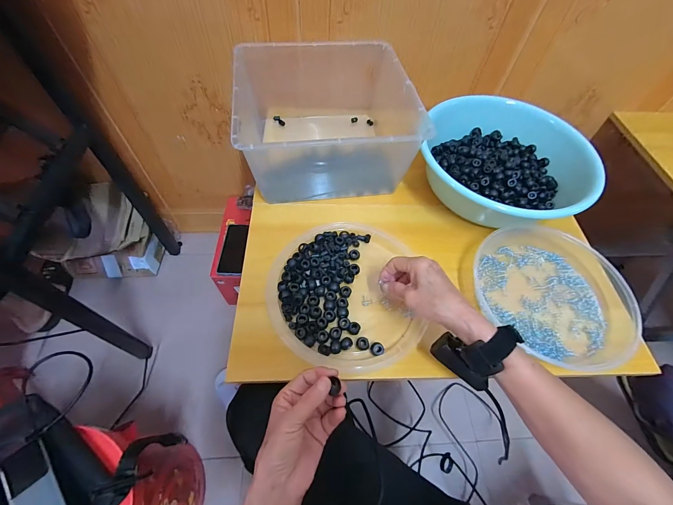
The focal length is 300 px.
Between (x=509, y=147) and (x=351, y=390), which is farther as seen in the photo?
(x=351, y=390)

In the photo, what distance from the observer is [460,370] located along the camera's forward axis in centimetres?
36.6

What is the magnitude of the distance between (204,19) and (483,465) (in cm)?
115.0

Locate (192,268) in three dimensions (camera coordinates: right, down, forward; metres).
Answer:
(-0.485, 0.052, 1.024)

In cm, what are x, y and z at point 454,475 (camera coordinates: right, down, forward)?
(28.1, 53.0, 72.5)

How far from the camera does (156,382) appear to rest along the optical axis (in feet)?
2.738

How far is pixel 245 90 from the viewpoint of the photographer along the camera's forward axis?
0.595m

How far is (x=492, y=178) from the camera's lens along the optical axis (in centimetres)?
52.5

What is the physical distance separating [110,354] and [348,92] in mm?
903

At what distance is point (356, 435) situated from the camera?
425 millimetres

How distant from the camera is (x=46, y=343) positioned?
0.871m

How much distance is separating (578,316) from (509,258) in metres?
0.124

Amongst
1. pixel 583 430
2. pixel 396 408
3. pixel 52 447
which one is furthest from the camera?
pixel 396 408

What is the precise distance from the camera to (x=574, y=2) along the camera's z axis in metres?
0.553

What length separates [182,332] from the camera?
0.918 m

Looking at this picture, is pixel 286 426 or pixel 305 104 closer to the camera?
pixel 286 426

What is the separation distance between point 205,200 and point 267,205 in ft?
1.684

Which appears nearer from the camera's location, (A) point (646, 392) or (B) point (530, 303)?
(B) point (530, 303)

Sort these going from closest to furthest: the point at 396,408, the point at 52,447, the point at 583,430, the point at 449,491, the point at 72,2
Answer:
the point at 583,430, the point at 52,447, the point at 72,2, the point at 449,491, the point at 396,408

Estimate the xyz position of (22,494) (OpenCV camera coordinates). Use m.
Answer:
(-0.412, 0.317, 0.400)

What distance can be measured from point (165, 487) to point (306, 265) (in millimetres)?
482

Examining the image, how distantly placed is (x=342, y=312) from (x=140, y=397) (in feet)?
2.313

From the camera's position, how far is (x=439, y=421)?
785mm
